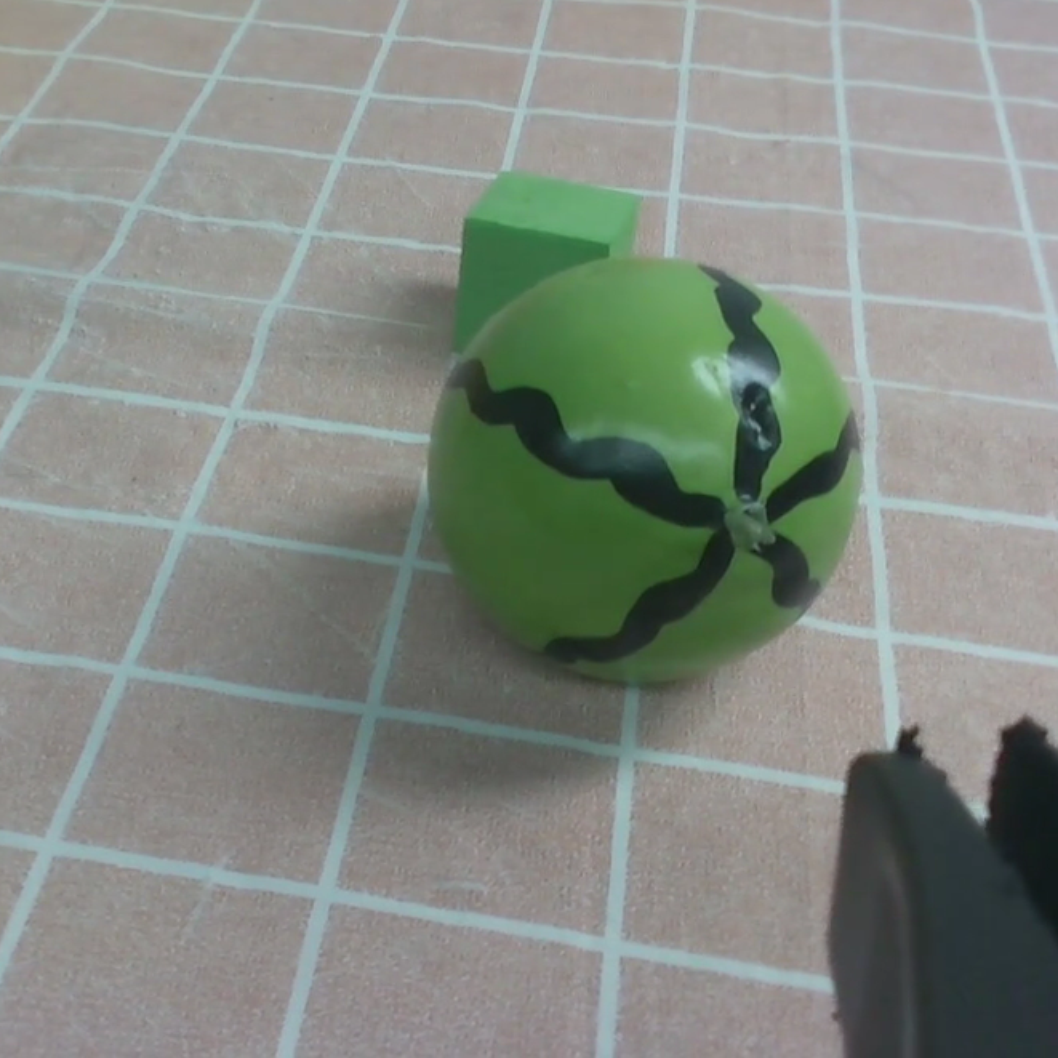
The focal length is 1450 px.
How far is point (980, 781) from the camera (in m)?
0.26
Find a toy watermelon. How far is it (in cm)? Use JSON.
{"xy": [645, 463], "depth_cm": 22.5}
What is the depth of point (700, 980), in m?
0.23
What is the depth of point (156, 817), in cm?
25.3
